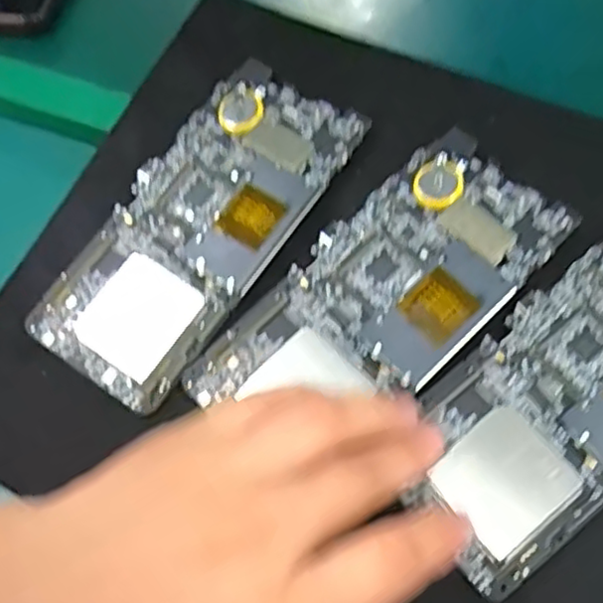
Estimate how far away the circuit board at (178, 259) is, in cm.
28.8
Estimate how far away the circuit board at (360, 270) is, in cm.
26.9
